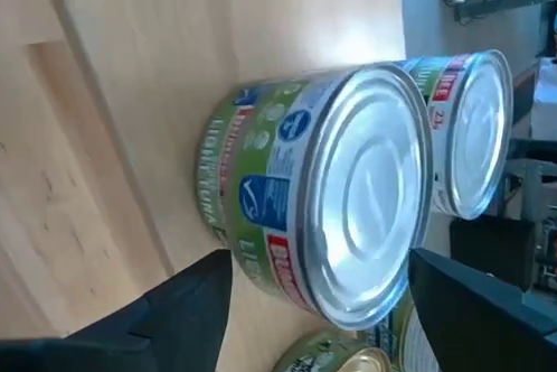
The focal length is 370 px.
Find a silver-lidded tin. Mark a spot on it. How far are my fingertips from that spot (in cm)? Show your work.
Where the fingertips would meet: at (327, 264), depth: about 10.9 cm
Silver-lidded tin: at (327, 196), depth: about 10.9 cm
Forward = object depth - fingertip depth = 10.9 - 10.9 = 0.0 cm
Right of the fingertips: about 0.0 cm
Down from the fingertips: about -2.0 cm
Straight-line distance = sqrt(forward^2 + right^2 + down^2) = sqrt(0.0^2 + 0.0^2 + (-2.0)^2) = 2.0 cm
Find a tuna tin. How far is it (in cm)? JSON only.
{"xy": [464, 82], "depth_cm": 16.8}
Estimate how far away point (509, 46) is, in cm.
339.4
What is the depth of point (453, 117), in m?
0.165
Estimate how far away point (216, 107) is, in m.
0.146
